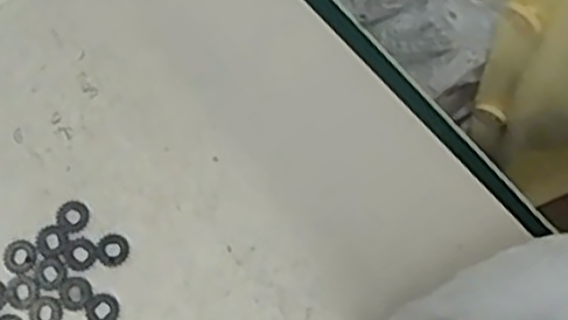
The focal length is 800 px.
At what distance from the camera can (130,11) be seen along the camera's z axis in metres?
0.270

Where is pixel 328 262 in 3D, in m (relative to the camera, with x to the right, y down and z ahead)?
(0.014, 0.032, 0.257)

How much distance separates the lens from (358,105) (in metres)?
0.271

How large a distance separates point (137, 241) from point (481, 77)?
13.4 cm

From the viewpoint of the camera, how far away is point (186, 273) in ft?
0.835

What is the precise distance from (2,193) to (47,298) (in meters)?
0.038

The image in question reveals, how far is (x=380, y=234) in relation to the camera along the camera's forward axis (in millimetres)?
261

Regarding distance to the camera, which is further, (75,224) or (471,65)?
(471,65)

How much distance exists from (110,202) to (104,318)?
3.7cm

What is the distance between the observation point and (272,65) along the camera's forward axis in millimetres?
270

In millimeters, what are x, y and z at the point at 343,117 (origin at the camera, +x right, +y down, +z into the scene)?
(20, -14, 269)

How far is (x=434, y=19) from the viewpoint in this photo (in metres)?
0.285

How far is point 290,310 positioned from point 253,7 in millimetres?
102

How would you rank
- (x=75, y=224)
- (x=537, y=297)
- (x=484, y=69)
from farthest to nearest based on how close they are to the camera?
(x=484, y=69), (x=75, y=224), (x=537, y=297)

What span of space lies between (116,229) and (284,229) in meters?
0.054

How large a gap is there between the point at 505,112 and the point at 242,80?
10.0 cm

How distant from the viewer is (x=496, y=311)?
22.9 centimetres

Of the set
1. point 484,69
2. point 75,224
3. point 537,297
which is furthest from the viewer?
point 484,69

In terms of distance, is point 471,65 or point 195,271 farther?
point 471,65

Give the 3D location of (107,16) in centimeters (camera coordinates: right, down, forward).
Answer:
(-6.1, -5.0, 27.0)

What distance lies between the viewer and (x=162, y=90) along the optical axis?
266 millimetres

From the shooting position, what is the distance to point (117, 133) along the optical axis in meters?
0.262
